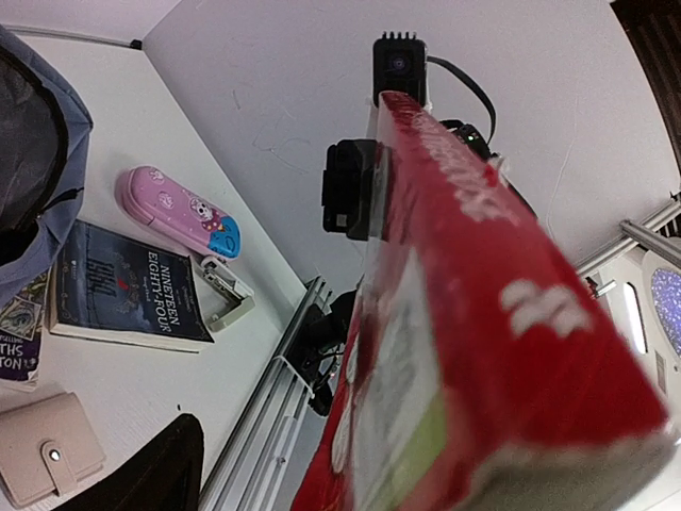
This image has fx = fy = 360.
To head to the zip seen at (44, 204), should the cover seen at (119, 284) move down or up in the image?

up

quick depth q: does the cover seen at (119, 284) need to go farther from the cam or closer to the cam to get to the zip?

closer

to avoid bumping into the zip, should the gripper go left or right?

right

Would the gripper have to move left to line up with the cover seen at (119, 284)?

Yes.

